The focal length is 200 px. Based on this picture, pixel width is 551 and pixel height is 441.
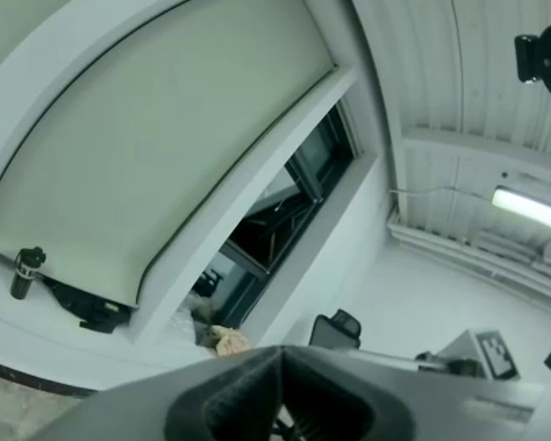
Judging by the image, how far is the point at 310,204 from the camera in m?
1.652

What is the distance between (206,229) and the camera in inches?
33.13

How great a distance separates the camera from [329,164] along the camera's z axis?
1880mm

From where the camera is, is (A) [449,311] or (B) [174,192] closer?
(B) [174,192]

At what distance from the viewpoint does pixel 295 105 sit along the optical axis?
3.721 ft

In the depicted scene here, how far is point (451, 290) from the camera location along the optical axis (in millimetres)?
1817

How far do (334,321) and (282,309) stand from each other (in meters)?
0.500

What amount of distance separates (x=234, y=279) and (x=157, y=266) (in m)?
0.806

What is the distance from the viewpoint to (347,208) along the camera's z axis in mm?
1530

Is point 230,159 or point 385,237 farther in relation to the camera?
point 385,237

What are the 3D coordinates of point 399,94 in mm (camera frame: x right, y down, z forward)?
(973, -1025, 1379)

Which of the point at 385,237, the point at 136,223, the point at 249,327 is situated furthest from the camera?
the point at 385,237

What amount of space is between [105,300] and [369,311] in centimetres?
249.5

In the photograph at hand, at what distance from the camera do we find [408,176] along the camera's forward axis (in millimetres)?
1847

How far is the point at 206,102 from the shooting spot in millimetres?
801

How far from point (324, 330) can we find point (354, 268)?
80.5 cm

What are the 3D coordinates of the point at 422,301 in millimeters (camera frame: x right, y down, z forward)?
(1693, 883, 1921)

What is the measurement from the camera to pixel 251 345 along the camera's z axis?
1231 millimetres

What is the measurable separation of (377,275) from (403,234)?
23.65 inches

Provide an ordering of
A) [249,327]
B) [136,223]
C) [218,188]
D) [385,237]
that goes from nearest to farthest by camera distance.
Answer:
1. [136,223]
2. [218,188]
3. [249,327]
4. [385,237]

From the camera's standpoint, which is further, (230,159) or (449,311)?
(449,311)

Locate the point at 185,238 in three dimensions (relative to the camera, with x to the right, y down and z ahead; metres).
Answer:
(-0.411, 0.078, 0.882)

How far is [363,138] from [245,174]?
4.144 feet
